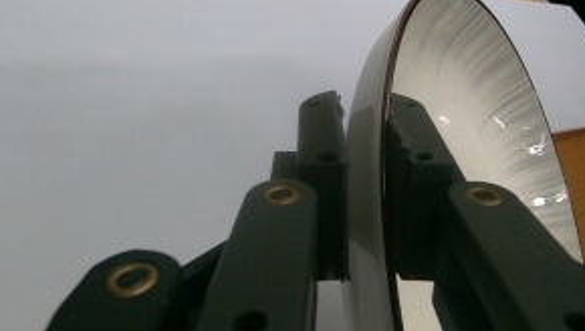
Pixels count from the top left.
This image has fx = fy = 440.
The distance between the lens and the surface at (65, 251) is 215 millimetres.
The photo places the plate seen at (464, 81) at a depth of 190 millimetres.
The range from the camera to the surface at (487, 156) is 195 millimetres.
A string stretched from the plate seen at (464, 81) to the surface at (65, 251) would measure 201 millimetres.
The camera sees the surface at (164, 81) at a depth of 281 millimetres.
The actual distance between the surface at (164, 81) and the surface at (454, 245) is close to 244 millimetres.
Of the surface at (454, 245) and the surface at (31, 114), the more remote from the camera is the surface at (31, 114).
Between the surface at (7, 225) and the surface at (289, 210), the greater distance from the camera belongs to the surface at (7, 225).
